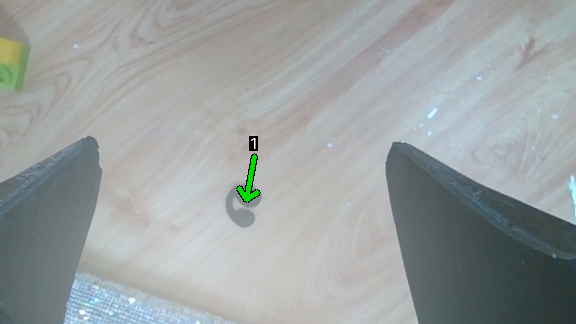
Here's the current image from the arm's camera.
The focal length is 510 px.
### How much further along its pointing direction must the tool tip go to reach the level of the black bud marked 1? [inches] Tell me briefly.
The approach depth from the fingertips to the black bud marked 1 is about 2.8 inches.

